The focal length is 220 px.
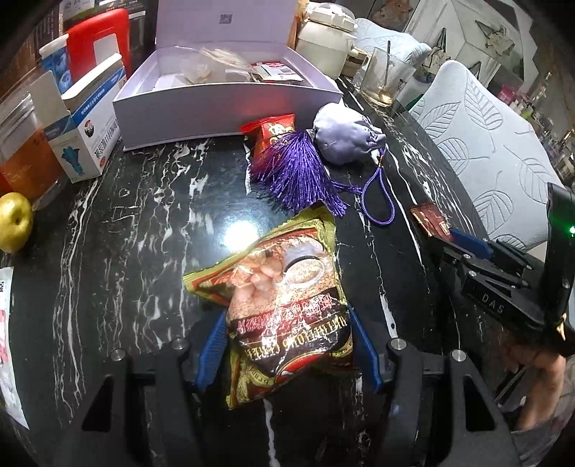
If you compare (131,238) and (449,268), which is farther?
(449,268)

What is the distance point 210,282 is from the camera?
0.099 m

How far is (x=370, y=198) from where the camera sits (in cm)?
19.6

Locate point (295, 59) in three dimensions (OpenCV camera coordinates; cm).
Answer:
(1.4, -28.4, 25.2)

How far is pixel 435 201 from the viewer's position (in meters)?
0.228

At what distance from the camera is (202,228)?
145 mm

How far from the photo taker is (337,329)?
0.089m

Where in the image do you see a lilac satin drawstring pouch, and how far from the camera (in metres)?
(341,140), 0.186 metres

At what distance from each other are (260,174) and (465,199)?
12.83 inches

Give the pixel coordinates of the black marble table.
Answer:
[143, 215]

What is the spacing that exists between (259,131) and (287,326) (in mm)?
157

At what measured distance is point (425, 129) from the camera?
1.267ft

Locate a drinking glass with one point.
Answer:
(384, 79)

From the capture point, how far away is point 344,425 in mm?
102

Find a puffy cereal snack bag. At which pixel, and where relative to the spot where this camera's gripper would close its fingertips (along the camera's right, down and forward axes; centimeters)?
(283, 305), offset (-0.1, -0.8, -3.8)

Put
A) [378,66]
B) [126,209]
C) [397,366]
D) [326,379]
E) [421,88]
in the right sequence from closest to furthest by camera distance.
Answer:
[397,366] < [326,379] < [126,209] < [378,66] < [421,88]

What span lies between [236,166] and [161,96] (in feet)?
0.316

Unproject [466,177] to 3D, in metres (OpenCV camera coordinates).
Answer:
(0.361, -0.132, 0.317)

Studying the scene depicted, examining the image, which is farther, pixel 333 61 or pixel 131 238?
pixel 333 61

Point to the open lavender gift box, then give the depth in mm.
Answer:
(223, 104), 162 mm

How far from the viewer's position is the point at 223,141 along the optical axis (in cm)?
19.1

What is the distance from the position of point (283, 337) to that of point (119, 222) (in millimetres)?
143

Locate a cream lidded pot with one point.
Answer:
(327, 39)
